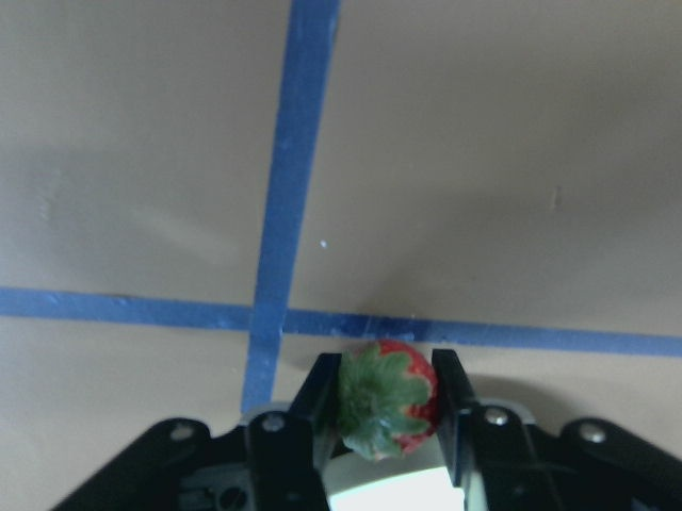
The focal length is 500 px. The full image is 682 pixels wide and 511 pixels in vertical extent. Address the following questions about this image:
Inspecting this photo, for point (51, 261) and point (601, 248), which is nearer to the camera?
point (51, 261)

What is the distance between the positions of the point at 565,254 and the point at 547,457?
2.71 inches

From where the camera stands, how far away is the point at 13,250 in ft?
0.400

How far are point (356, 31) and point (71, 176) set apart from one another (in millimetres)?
72

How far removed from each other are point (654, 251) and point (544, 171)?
52 mm

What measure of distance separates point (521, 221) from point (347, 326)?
59 millimetres

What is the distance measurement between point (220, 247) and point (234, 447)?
1.96 inches

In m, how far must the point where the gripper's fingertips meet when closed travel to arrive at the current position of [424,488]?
0.053

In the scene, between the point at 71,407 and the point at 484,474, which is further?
the point at 71,407

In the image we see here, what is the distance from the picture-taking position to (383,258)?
0.457 ft

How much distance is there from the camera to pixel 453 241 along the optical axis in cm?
13.9

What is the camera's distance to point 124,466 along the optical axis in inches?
3.75

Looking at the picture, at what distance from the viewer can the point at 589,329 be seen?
0.553 feet

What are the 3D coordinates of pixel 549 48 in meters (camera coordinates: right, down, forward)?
(0.045, -0.047, 0.113)

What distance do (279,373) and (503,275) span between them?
76 mm

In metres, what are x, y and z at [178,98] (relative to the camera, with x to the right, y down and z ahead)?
(-0.037, -0.033, 0.107)

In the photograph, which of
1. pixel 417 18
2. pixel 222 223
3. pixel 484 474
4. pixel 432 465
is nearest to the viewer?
pixel 484 474

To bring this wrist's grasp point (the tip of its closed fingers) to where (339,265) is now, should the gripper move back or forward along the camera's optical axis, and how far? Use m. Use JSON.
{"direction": "back", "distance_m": 0.020}

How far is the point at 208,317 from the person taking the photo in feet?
0.467

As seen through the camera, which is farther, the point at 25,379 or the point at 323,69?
the point at 25,379

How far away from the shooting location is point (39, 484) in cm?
17.4

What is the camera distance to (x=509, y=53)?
0.368 feet

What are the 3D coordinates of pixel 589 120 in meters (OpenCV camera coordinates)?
(0.060, -0.033, 0.125)

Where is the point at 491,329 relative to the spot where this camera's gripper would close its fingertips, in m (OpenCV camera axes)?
(0.035, -0.014, 0.003)

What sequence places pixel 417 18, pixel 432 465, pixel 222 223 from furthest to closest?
pixel 432 465, pixel 222 223, pixel 417 18

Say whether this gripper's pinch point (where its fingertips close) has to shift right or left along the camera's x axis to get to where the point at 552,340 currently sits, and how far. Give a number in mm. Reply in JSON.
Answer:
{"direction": "right", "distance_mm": 57}

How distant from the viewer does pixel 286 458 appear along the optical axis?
0.298 feet
